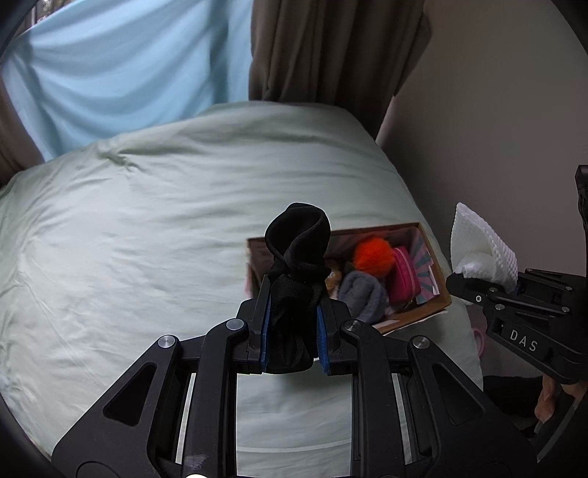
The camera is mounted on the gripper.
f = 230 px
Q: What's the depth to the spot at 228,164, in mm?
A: Approx. 516 mm
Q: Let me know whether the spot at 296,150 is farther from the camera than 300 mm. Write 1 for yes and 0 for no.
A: 1
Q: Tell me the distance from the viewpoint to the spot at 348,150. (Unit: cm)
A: Approx. 58.6 cm
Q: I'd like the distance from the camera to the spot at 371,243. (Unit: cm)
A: Approx. 35.6 cm
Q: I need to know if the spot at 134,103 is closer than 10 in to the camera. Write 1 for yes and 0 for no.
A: 0
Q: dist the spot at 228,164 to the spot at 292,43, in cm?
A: Approx. 40.5 cm
